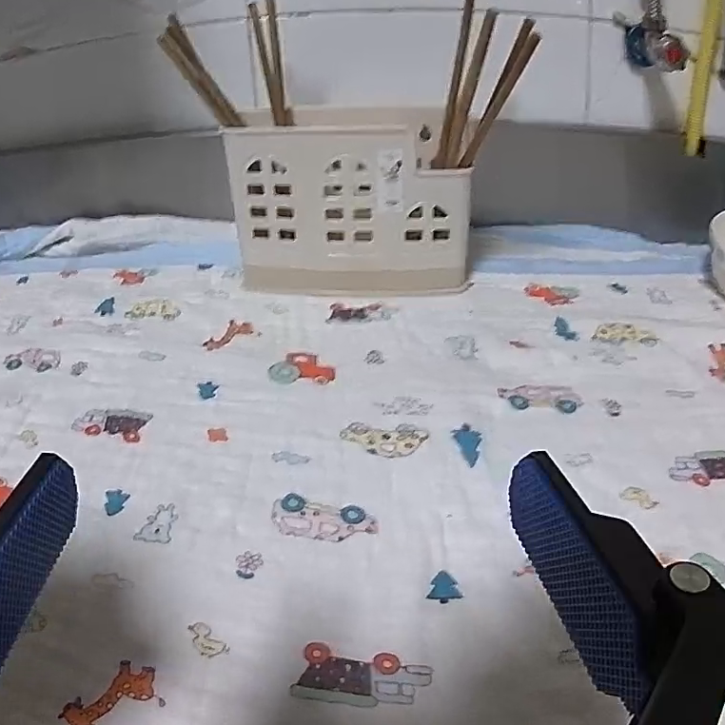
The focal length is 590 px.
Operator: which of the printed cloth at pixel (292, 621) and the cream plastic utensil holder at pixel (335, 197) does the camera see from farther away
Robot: the cream plastic utensil holder
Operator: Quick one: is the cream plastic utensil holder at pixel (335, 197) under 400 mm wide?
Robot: yes
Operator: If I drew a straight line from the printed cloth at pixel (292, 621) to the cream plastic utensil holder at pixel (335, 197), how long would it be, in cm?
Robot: 31.0 cm
